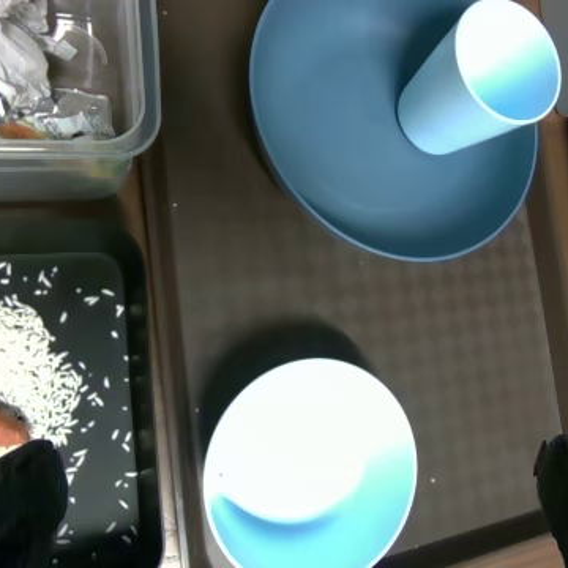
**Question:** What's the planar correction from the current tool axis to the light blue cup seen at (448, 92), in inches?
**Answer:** Shift 3.5in right and 1.7in up.

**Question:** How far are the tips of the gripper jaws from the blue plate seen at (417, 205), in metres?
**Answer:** approx 0.291m

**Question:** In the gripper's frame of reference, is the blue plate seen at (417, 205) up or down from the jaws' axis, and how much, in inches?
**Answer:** Shift 1.4in down.

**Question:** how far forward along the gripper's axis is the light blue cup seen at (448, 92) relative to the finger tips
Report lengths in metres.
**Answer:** I'd say 0.245m.

